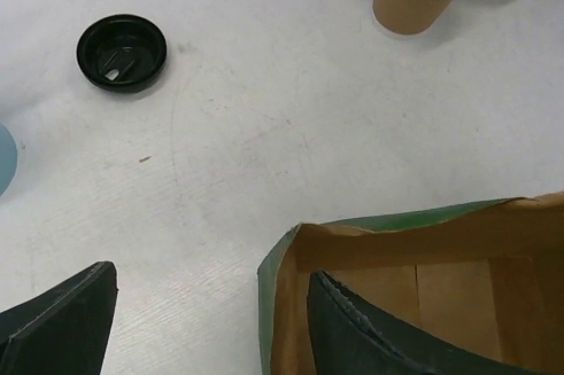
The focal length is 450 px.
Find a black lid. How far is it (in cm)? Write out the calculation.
Location: (121, 49)
Edge pixels: (77, 53), (165, 53)
Size in the image = 165 − 77 = 88 px
True size ≈ 8.8 cm
Distance from the camera = focal length × true size ÷ size in the image = 450 × 8.8 ÷ 88 = 45.0 cm
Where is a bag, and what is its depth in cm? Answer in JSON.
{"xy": [494, 276], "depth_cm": 38.2}
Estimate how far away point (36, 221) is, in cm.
43.0
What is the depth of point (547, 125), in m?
0.442
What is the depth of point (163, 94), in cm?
46.0
